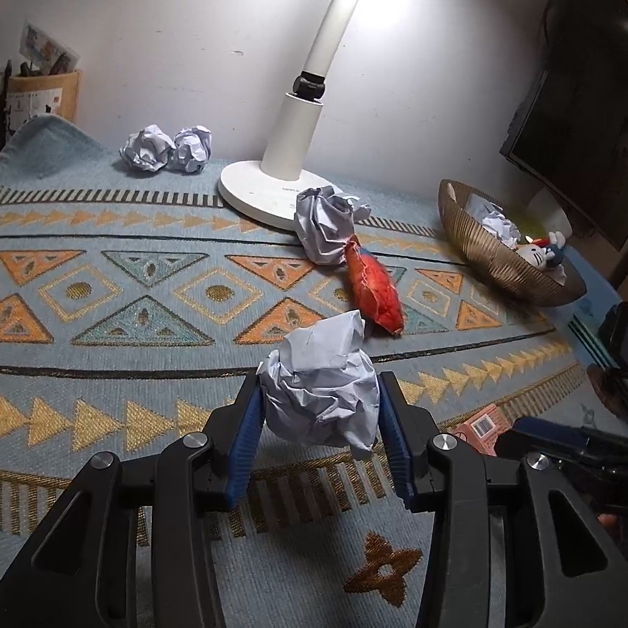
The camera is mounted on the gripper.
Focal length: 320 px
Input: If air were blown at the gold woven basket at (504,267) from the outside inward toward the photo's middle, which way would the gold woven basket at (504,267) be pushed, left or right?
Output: left
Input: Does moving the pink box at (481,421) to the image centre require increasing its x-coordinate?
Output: no
